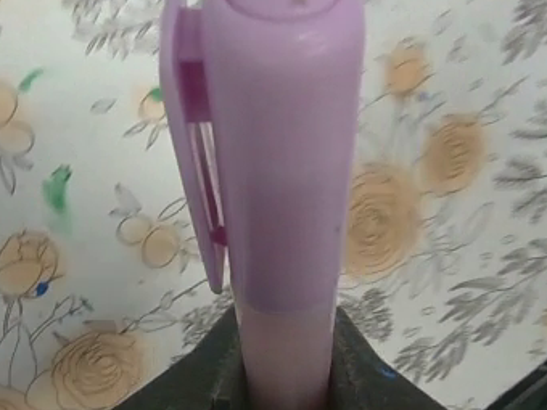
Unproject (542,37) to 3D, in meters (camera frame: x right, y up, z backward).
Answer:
(0.105, 0.065, -0.245)

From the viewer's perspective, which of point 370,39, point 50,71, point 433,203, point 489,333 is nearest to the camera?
point 50,71

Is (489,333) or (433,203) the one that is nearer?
(433,203)

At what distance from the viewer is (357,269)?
0.744 feet

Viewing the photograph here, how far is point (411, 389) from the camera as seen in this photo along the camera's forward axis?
9.2cm

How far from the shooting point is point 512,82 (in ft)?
0.796

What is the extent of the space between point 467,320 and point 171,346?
12.5cm

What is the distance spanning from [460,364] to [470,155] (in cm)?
8.8

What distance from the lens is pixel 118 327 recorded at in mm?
192

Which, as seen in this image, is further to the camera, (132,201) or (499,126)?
(499,126)

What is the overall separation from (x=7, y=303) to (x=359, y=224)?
0.117 metres

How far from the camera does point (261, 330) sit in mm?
80

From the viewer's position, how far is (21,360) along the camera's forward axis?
0.182 metres

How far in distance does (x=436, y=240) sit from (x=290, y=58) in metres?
0.201

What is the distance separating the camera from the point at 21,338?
0.181 meters

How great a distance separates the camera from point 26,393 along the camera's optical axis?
7.24 inches

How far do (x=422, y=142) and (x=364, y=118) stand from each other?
0.027 meters

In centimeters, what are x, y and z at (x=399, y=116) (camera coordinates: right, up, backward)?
(4.5, 3.1, -22.3)

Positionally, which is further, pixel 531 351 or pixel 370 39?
pixel 531 351

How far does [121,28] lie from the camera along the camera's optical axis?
178 mm

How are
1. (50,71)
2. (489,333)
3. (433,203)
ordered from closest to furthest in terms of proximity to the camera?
(50,71)
(433,203)
(489,333)

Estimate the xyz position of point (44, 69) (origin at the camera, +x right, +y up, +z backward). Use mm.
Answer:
(-61, 36, -172)

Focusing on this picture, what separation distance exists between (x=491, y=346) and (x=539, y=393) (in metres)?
0.047
